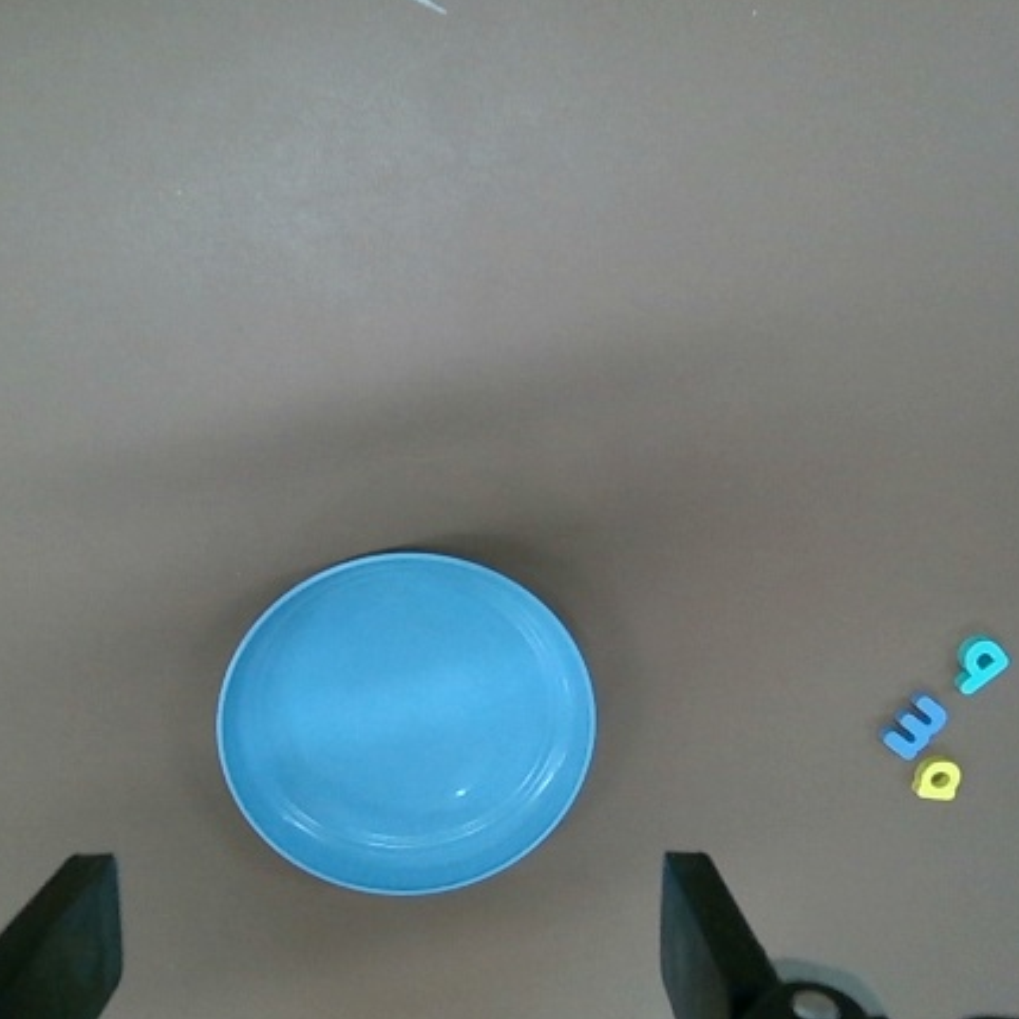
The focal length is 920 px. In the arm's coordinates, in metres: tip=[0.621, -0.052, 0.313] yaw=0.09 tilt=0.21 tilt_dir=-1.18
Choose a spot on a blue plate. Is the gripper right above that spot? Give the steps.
Blue plate: pixel (409, 718)
Going straight down, the gripper lands at: (391, 471)
Gap right in the image ≈ 0.005 m
Gap up in the image ≈ -0.135 m
Image right, in the arm's axes = (cos(yaw), sin(yaw)) = (cos(0.09), sin(0.09)) = (0.996, 0.090)
Image up, in the arm's axes = (-sin(yaw), cos(yaw)) = (-0.090, 0.996)
Move = gap right × image right + gap up × image up = 0.005 × (0.996, 0.090) + (-0.135) × (-0.090, 0.996) = (0.017, -0.134) m
Goal = tip + move = (0.621, -0.052) + (0.017, -0.134) = (0.638, -0.186) m
Distance to move = √(0.017² + (-0.134)²) = 0.135 m
Lined up (within 0.02 m)? 0.135 ≥ 0.02, so no
